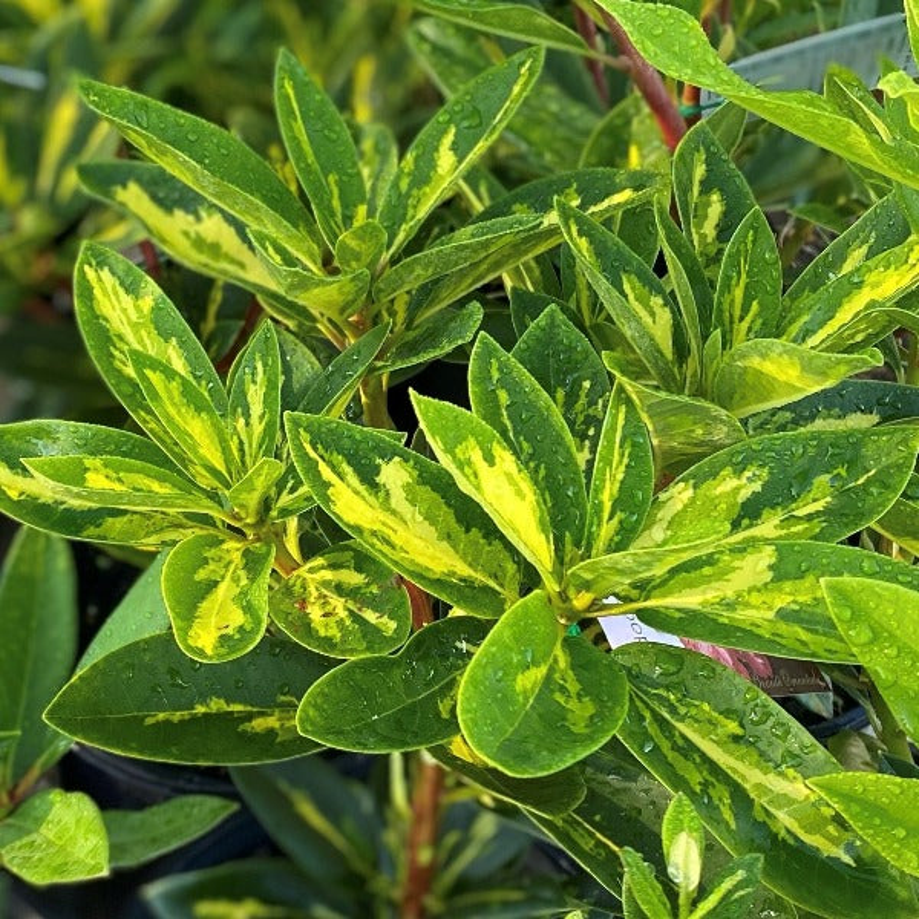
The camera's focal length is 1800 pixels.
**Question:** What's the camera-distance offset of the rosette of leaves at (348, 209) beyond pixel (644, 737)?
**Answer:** ~91 millimeters

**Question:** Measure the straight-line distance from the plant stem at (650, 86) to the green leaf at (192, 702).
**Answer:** ~271 millimeters

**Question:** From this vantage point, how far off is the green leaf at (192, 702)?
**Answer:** ~533 millimeters

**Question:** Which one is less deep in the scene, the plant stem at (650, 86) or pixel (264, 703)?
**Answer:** pixel (264, 703)

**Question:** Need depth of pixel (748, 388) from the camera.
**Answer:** ~507 millimeters

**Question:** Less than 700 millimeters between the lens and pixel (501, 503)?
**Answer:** yes

